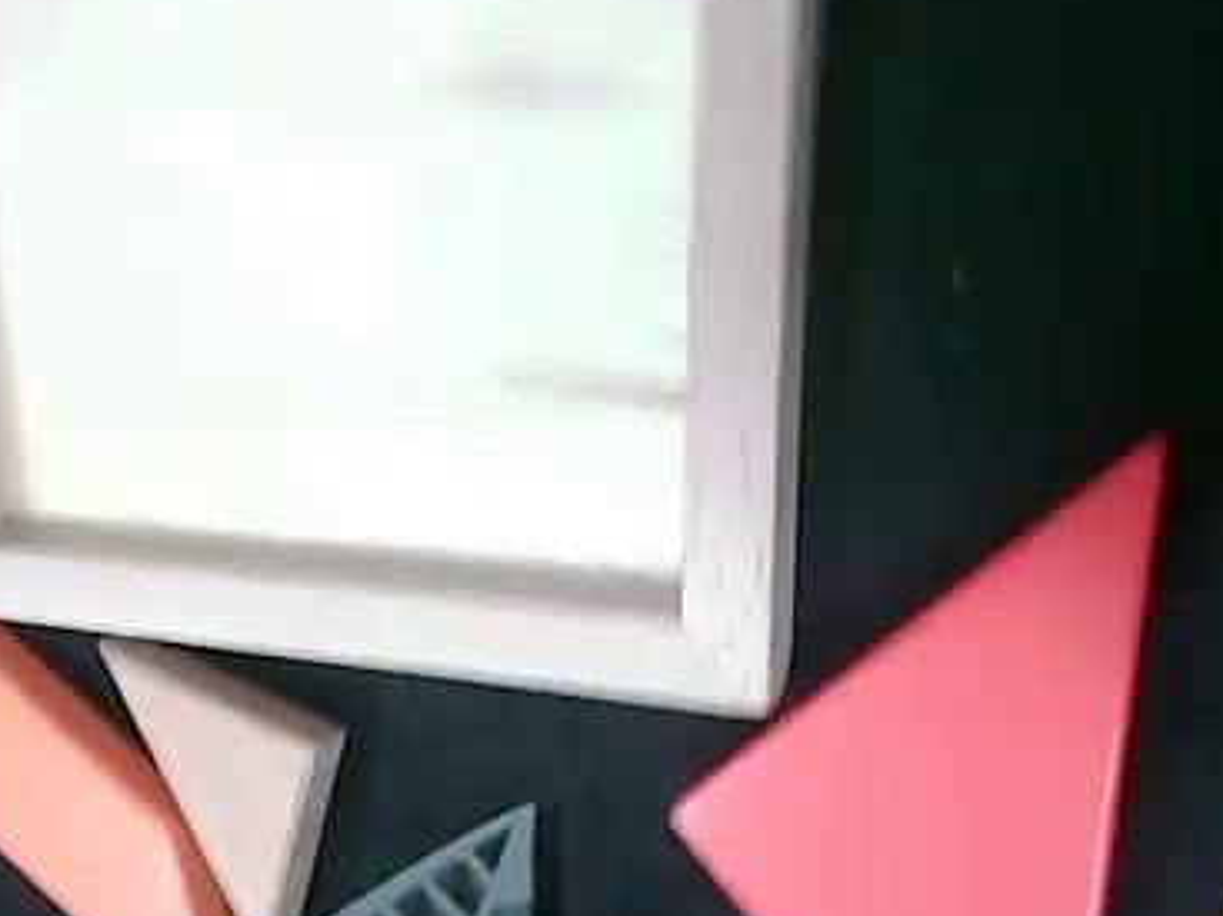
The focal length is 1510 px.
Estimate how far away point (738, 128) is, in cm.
15.0
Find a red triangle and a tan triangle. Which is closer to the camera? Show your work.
Red triangle: pixel (908, 834), depth ≈ 16.8 cm
Tan triangle: pixel (248, 757), depth ≈ 19.5 cm
Comparison: 16.8 < 19.5
Answer: red triangle
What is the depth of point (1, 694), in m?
0.210
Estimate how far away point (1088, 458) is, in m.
0.154
